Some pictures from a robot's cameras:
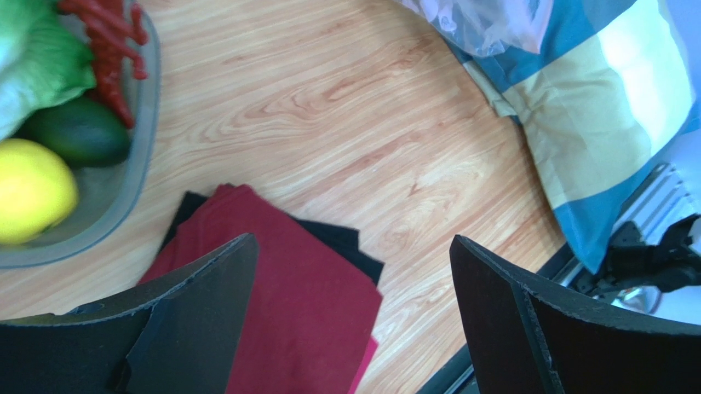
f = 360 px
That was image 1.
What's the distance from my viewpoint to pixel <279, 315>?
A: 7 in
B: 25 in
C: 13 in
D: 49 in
C
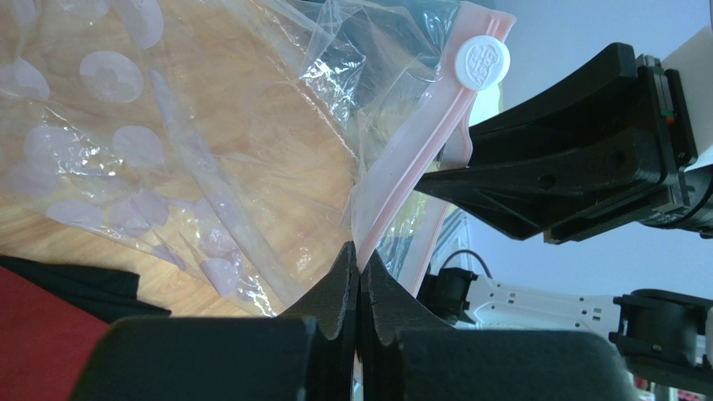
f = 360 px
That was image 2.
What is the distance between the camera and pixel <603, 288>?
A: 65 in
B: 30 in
B
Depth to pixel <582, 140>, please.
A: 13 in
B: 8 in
B
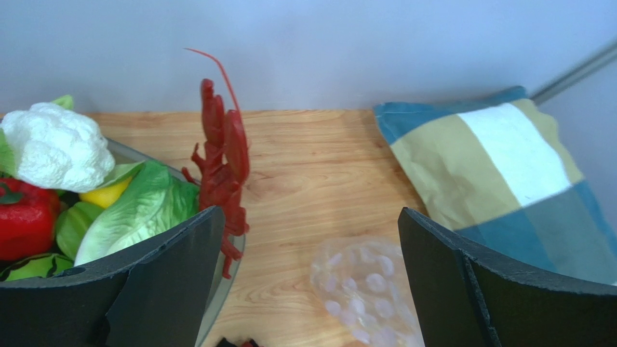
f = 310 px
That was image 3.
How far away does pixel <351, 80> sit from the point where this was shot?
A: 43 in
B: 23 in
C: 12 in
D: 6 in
B
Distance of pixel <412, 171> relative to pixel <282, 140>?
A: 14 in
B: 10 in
B
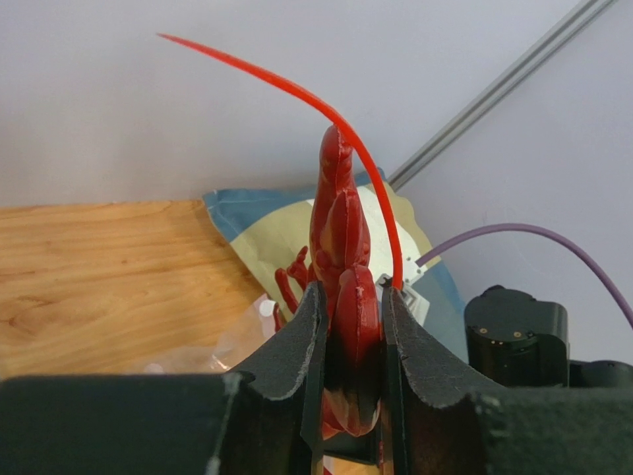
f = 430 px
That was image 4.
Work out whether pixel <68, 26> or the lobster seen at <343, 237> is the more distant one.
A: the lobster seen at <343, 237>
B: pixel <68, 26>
B
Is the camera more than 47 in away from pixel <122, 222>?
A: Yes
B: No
B
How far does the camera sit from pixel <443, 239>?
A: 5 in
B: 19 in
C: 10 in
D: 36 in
D
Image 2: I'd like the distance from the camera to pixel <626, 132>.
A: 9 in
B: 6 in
B
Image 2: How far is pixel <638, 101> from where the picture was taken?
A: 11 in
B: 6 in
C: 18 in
B
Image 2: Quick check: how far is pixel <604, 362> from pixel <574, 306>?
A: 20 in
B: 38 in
A
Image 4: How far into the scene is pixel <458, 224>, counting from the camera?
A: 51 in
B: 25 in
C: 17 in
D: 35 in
D
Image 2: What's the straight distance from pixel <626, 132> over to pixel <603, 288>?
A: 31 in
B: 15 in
A
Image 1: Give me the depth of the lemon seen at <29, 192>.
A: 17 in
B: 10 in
B
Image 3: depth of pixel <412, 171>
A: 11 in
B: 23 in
B
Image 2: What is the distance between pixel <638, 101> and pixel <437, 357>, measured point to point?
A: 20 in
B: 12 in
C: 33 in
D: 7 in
D
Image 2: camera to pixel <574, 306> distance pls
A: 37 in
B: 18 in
B
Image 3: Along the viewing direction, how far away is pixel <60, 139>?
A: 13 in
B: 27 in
A
